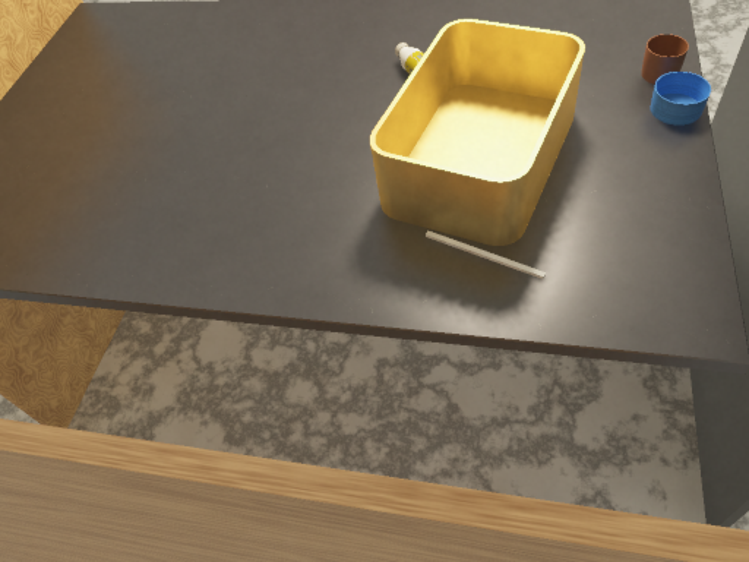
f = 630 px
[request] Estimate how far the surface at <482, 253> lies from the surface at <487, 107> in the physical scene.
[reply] 35.3 centimeters
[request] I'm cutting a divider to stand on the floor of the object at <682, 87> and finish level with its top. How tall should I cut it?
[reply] 4.5 centimeters
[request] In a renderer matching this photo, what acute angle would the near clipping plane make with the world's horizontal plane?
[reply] 37°
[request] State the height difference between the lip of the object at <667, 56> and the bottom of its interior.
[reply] 5.4 centimeters
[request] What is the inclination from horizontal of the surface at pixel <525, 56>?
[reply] 90°
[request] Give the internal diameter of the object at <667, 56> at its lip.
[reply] 6.8 centimeters
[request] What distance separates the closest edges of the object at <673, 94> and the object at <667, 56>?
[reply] 2.3 centimeters
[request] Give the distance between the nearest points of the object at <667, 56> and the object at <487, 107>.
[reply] 15.7 centimeters
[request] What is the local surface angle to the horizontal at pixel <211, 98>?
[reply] 0°
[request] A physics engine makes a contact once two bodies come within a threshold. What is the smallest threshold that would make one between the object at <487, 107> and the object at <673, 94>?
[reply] 13.3 centimeters
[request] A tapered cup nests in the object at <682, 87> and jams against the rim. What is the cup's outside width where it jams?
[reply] 8.8 centimeters
